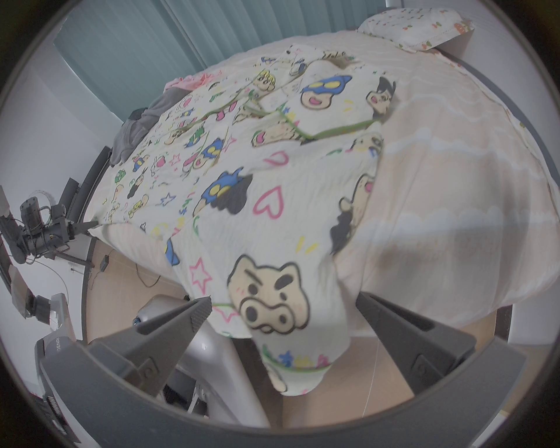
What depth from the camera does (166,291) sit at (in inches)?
25.65

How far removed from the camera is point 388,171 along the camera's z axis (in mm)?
90

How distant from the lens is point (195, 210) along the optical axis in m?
0.129

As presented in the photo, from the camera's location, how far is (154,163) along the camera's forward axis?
0.191 metres

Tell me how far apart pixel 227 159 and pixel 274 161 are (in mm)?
56

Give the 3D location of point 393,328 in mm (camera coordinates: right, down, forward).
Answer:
(53, 49, 51)

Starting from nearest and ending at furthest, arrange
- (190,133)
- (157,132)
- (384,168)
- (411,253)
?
(411,253) → (384,168) → (190,133) → (157,132)

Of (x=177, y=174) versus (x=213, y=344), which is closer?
(x=177, y=174)

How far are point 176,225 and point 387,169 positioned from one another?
18.6 centimetres

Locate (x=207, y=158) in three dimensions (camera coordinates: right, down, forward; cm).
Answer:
(-8.2, -7.4, 15.3)

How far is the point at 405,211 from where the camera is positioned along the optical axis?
0.260ft

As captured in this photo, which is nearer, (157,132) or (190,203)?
(190,203)

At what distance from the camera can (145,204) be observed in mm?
173

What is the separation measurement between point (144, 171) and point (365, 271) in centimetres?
34.7

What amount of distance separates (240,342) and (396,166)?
1.384ft

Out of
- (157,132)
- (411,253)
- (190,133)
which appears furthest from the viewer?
(157,132)

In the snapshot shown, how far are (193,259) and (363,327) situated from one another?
139 mm

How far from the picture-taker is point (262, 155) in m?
0.122

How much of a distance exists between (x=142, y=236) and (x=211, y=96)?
0.970 feet

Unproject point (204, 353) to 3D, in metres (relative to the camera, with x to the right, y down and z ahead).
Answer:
(-0.162, 0.280, 0.244)

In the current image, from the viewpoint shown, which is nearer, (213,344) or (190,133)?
(190,133)

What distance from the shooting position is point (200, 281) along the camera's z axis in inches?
4.14

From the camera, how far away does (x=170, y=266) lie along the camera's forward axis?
5.18 inches
